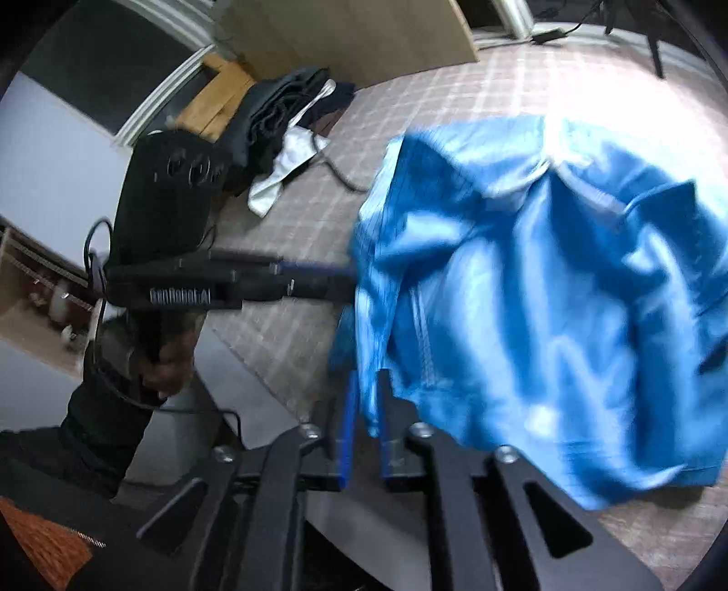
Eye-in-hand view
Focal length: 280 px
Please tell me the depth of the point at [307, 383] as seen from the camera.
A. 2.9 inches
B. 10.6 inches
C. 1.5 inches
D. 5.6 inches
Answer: B
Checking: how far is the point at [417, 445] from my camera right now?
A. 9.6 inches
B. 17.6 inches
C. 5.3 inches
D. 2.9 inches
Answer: D
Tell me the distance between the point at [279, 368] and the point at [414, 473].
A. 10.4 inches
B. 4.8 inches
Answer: A
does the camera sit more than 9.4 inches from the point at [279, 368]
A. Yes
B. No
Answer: A
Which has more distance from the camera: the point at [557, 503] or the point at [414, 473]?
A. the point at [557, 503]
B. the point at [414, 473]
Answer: B
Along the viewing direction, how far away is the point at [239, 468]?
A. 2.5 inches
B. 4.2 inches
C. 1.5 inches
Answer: A
